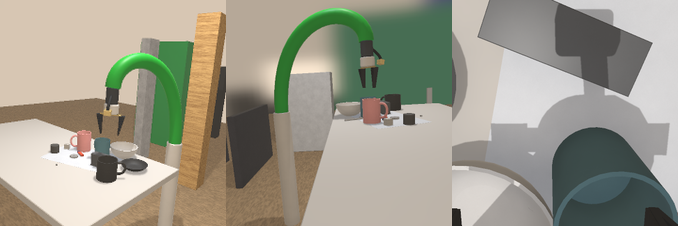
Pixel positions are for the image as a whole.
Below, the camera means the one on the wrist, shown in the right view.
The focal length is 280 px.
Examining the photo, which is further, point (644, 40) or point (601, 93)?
point (601, 93)

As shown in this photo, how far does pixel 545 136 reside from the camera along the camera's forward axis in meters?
0.248

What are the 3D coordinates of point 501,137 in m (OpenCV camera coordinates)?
(-0.056, 0.021, 0.246)

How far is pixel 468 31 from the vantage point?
8.83 inches

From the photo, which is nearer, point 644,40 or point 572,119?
point 644,40

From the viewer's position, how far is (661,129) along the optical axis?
0.252 m

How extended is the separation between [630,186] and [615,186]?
1.4cm

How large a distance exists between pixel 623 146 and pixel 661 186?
0.051 meters

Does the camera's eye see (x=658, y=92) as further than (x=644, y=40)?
Yes

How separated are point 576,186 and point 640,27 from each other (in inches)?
5.59

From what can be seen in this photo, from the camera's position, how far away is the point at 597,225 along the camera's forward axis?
0.230 meters

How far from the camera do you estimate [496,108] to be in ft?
0.786

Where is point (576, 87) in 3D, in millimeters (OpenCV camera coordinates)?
(10, -22, 239)

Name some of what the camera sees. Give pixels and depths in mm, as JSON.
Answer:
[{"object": "block", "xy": [567, 41], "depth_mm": 175}, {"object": "mug", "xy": [606, 195], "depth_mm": 259}]

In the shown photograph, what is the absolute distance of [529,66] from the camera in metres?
0.233

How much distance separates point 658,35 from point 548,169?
0.486 ft

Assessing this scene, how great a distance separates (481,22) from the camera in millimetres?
223

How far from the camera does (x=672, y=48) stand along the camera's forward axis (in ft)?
0.773
